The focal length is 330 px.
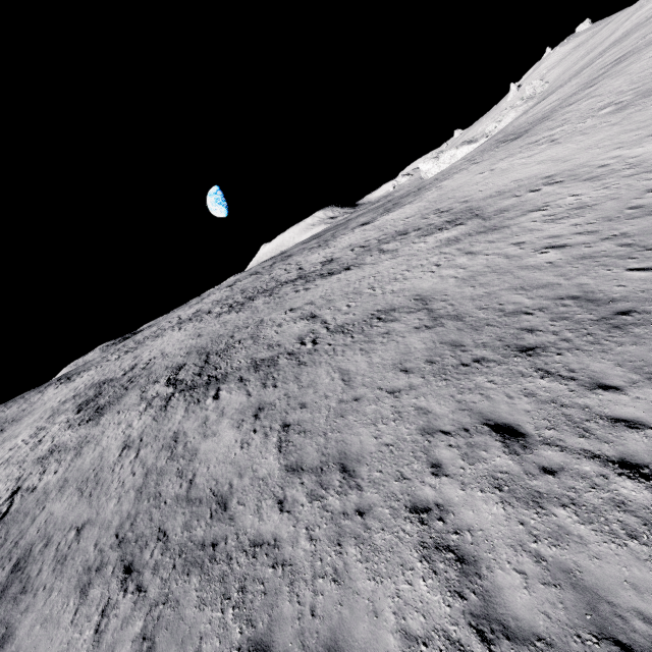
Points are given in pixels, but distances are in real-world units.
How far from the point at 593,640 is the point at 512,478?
2607 millimetres

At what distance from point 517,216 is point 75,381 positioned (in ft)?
213

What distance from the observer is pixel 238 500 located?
31.7ft

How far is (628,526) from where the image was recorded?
215 inches

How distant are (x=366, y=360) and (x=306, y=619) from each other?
8.50 meters

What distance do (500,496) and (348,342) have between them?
9373mm

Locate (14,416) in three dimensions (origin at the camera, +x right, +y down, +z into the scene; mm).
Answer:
(-48689, 14105, 51000)

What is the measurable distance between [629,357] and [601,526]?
15.2ft

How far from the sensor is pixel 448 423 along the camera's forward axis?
347 inches

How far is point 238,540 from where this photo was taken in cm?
843

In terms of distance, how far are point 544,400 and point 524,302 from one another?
4959 mm

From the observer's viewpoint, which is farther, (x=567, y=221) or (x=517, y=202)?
(x=517, y=202)

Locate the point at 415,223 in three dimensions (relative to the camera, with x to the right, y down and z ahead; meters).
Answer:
(7.86, -9.03, 28.75)

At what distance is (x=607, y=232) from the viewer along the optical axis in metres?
13.1

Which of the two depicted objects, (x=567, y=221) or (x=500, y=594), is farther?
(x=567, y=221)

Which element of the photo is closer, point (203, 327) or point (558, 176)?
point (558, 176)

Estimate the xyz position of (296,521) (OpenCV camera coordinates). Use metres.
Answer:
(-0.73, 4.90, 8.20)

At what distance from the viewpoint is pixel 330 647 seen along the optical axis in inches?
226

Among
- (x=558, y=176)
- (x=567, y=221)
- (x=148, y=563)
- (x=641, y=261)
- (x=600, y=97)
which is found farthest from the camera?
(x=600, y=97)

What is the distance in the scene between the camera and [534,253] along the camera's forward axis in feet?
47.4

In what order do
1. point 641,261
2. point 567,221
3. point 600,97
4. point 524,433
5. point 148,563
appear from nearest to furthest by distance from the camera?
point 524,433
point 148,563
point 641,261
point 567,221
point 600,97

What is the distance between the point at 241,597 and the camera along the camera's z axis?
23.4ft

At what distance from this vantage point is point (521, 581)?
5430 millimetres
